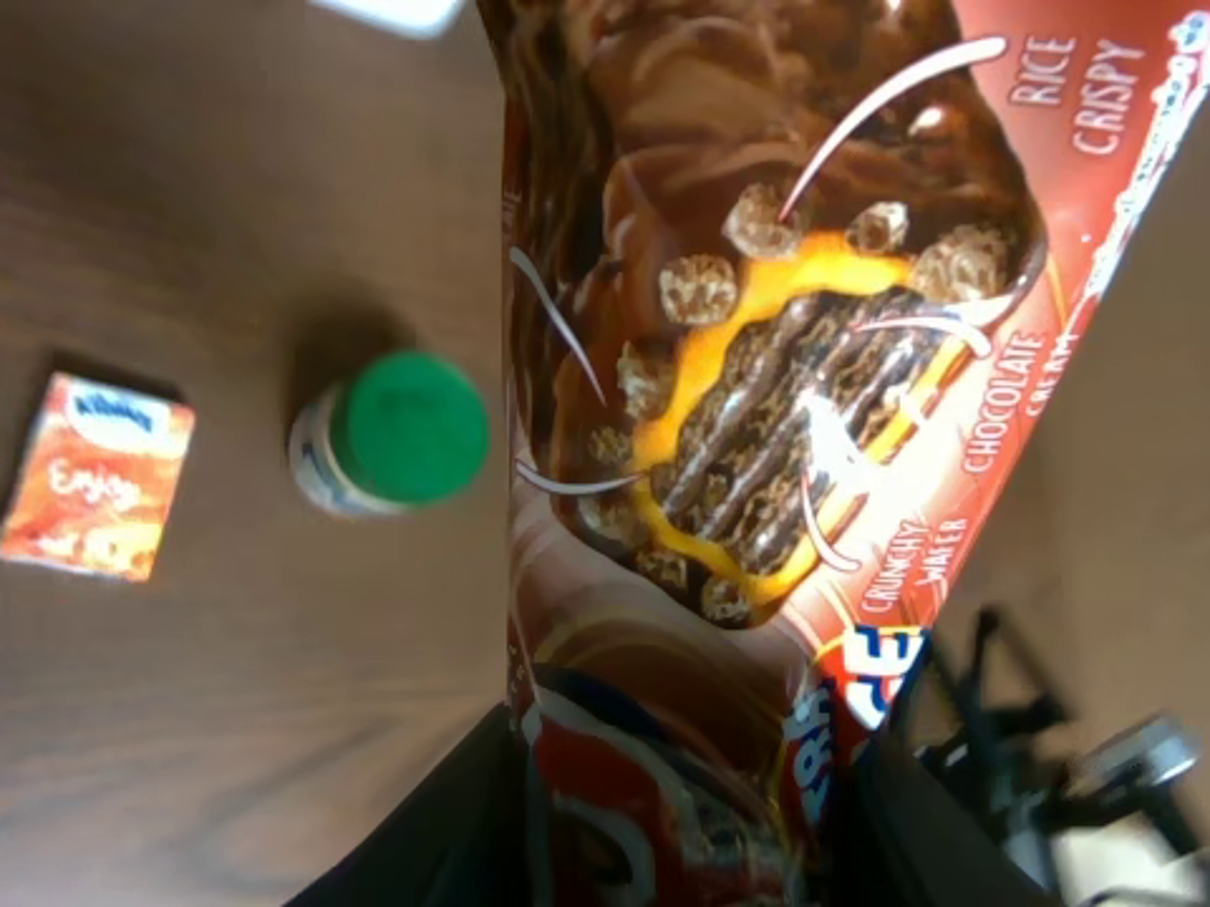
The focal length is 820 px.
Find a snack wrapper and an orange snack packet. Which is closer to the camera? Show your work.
Snack wrapper: pixel (828, 185), depth ≈ 5.3 cm
Orange snack packet: pixel (89, 512), depth ≈ 31.7 cm
Comparison: 5.3 < 31.7
Closer to the camera: snack wrapper
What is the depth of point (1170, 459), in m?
0.872
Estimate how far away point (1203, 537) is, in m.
0.853
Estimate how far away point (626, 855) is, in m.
0.068
